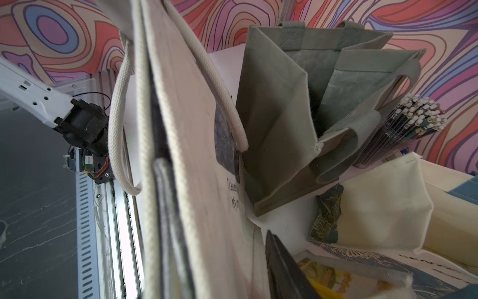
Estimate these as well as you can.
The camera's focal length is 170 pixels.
How far should I advance the hand so its fingertips are level with the grey-green bag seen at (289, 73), in cm? Digits only.
17
Tell me whether the grey-green bag is left or right of the end effector.
right
